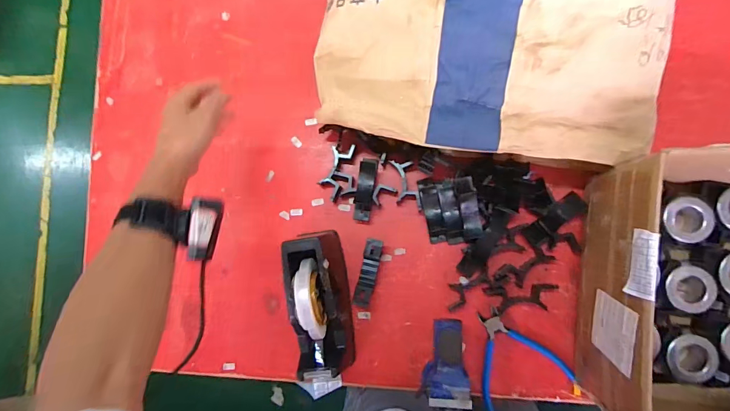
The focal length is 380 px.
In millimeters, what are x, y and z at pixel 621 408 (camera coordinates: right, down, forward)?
(274, 218, 404)

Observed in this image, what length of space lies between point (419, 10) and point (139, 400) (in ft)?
1.72

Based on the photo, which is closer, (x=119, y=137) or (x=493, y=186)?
(x=493, y=186)

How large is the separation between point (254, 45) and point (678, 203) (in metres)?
0.70

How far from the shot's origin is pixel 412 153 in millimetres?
596

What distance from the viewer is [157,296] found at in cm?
36.7

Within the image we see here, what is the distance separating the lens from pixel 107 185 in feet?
2.24

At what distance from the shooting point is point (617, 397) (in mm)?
411

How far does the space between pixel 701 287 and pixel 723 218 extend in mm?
95

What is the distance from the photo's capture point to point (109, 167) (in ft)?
2.24

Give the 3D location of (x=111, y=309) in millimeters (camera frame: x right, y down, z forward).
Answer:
(-222, 91, 331)

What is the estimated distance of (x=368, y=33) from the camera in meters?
0.52

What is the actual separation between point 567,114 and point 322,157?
1.190ft

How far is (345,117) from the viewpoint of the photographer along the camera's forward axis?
529 millimetres

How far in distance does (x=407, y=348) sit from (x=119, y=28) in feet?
2.52

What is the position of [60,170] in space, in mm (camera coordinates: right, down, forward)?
(-1264, -145, 1565)

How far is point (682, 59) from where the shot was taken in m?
0.58

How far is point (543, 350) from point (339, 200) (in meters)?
0.38

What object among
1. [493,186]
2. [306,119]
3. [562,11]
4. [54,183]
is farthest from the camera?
[54,183]

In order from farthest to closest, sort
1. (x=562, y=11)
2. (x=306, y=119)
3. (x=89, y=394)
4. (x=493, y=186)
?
(x=306, y=119) > (x=493, y=186) > (x=562, y=11) > (x=89, y=394)

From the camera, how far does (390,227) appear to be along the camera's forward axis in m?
0.60

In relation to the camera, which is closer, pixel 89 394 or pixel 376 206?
pixel 89 394

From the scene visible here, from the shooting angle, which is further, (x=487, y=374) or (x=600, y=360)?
(x=487, y=374)
